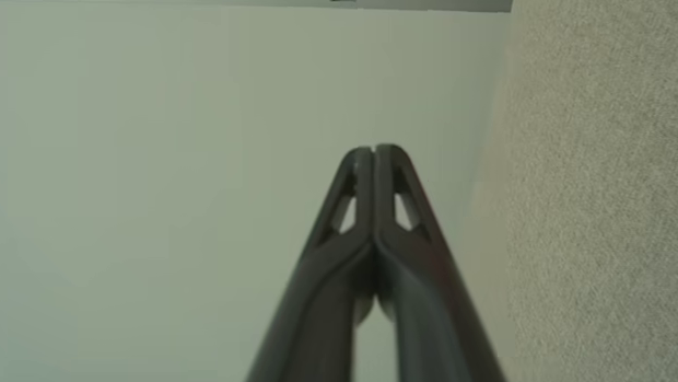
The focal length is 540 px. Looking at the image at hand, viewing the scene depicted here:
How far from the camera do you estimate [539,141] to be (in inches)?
10.65

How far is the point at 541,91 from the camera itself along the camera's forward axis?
264 millimetres

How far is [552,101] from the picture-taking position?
25.3 centimetres

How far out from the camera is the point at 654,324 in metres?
0.193

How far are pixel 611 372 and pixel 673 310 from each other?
0.167 feet

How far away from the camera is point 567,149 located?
0.243 meters

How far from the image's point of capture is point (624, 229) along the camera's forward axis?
8.05 inches

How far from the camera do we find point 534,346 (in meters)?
0.294

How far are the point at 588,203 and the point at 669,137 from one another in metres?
0.057

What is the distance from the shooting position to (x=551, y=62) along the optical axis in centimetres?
25.3

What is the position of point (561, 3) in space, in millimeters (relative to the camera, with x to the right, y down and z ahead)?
(105, -87, 239)

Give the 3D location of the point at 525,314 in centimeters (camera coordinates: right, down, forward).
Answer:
(10.3, 6.7, 30.3)

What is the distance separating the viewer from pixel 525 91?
0.284 metres

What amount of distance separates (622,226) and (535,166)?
0.254 ft

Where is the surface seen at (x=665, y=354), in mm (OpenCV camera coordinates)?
(113, 56, 189)

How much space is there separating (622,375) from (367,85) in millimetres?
452
